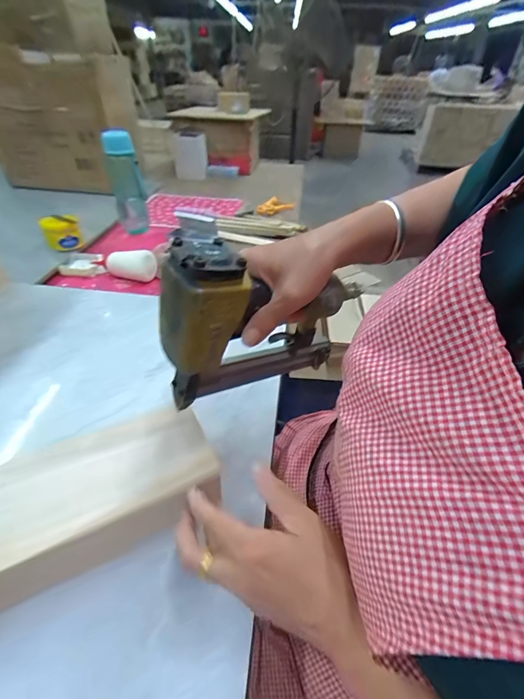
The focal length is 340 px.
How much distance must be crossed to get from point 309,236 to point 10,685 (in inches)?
16.61

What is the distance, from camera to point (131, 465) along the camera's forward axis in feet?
1.05

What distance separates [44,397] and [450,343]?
0.49 m

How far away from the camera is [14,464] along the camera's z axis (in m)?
0.32

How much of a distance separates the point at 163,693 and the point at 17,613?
0.453 ft

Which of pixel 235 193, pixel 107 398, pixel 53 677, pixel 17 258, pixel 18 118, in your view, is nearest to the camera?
pixel 53 677

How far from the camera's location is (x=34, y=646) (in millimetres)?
267

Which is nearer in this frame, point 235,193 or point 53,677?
point 53,677

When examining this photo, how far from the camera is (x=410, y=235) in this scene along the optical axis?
0.33m

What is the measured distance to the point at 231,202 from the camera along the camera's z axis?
3.826 ft

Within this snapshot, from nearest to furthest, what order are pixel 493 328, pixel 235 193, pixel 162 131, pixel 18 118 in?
pixel 493 328 → pixel 18 118 → pixel 235 193 → pixel 162 131

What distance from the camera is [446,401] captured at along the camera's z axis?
170 millimetres

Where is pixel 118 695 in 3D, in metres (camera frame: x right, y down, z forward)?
(-0.105, 0.252, 0.248)

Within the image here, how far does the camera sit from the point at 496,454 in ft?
0.47

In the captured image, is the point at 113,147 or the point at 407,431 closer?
the point at 407,431

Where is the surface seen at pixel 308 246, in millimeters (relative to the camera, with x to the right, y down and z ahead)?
(41, -91, 301)

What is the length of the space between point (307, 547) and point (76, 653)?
20.3 cm

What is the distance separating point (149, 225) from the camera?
1.02 m

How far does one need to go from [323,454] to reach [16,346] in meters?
0.49

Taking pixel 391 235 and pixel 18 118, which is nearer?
pixel 391 235

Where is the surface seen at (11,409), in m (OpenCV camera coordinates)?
(-0.330, 0.078, 0.448)

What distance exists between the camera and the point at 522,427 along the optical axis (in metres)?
0.14

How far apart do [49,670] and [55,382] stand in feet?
1.06
